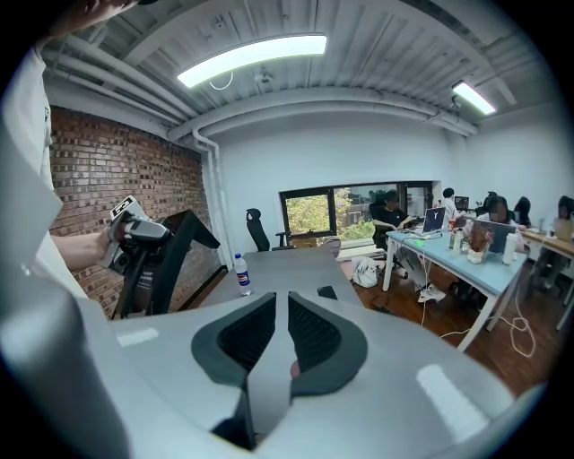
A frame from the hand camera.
Depth reading at the telephone at x=183, y=236, in feet? Leave out the unit.
0.7

Has the spot at x=231, y=189 got more than 10 ft of space between it and the camera? Yes or no?
no

Answer this for the image: the spot at x=208, y=164 closer to the camera than the spot at x=302, y=248? Yes or no?
no

Which of the spot at x=360, y=261 and the spot at x=403, y=193 is at the front, depth-wise?
spot at x=360, y=261

When you look at this picture and think about how far things are from the camera, which would you say is nearer, the spot at x=257, y=278 or the spot at x=231, y=188?
spot at x=257, y=278

